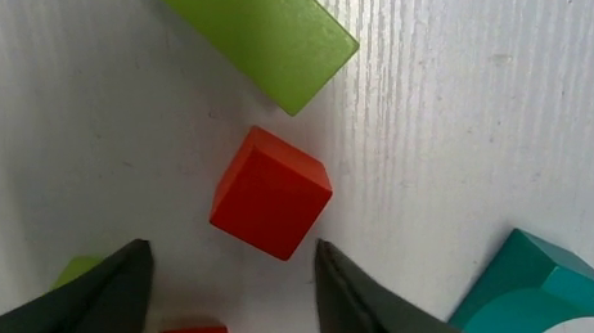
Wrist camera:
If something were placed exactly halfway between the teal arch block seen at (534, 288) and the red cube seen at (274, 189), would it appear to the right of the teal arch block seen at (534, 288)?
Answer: no
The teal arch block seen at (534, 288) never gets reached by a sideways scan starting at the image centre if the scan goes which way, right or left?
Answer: left
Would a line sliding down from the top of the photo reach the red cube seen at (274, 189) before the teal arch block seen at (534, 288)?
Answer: yes
